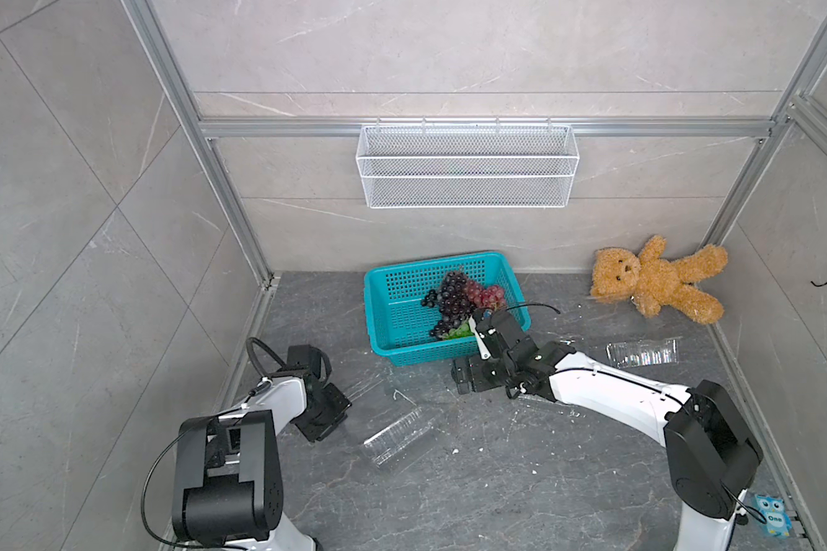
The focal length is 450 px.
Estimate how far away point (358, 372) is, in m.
1.039
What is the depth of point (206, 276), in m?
0.999
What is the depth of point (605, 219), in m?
1.137
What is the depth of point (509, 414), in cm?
97.2
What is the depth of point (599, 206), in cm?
110.6
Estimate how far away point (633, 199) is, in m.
1.093
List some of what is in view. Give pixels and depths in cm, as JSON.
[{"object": "brown teddy bear", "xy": [619, 275], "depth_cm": 111.3}, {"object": "white wire mesh shelf", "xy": [540, 171], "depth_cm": 90.1}]
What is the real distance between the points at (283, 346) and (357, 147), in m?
0.505
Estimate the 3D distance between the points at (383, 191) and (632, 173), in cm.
56.5
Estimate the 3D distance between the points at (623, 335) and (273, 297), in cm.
91.4
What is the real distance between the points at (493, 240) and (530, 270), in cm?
15.2
